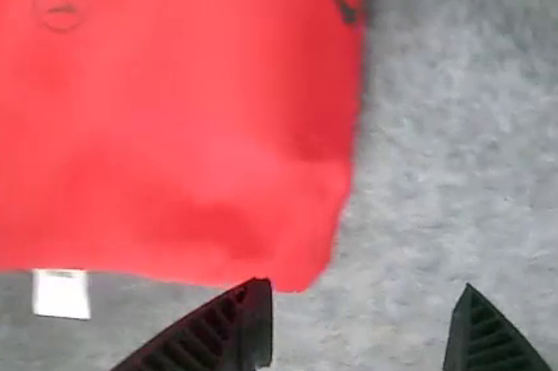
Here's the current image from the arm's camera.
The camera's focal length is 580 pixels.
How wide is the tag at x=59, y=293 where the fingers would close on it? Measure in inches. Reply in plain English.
To grasp the tag at x=59, y=293, the gripper must open about 0.7 in.
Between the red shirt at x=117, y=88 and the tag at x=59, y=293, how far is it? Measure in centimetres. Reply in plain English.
The direct distance between the tag at x=59, y=293 and the red shirt at x=117, y=88 works out to 7.9 cm.
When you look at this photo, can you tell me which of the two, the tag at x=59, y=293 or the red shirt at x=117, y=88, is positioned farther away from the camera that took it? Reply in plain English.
Of the tag at x=59, y=293 and the red shirt at x=117, y=88, the one sitting further away is the tag.
